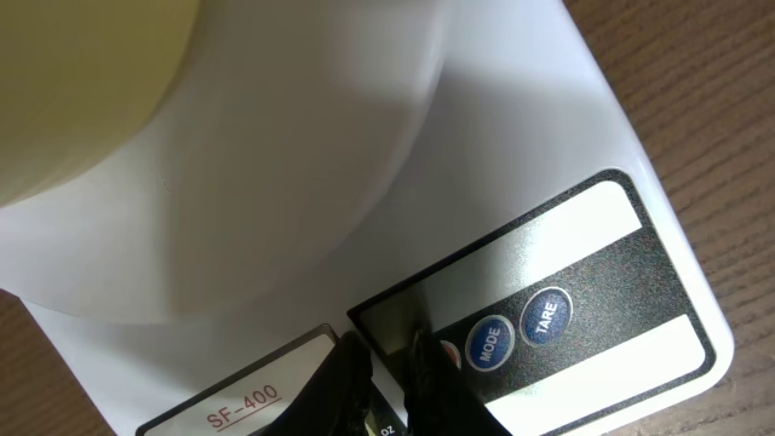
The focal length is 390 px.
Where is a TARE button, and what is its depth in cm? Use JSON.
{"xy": [547, 316], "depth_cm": 9.0}
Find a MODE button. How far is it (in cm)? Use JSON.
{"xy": [489, 343], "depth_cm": 9.3}
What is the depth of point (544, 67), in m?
0.08
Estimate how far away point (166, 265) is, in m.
0.08
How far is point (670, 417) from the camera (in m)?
0.11
